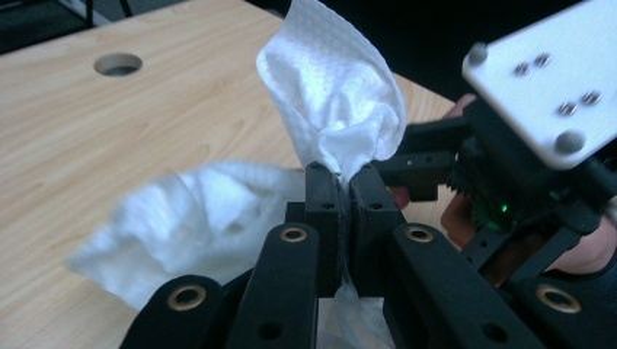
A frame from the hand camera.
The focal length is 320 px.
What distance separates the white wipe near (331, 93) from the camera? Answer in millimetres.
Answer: 118 millimetres
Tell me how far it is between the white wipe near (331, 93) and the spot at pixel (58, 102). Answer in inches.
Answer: 12.5 inches
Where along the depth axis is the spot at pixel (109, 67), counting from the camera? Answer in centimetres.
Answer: 36.9 centimetres
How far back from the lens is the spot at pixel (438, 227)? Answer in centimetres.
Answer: 28.0 centimetres
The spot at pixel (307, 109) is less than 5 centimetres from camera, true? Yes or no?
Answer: no
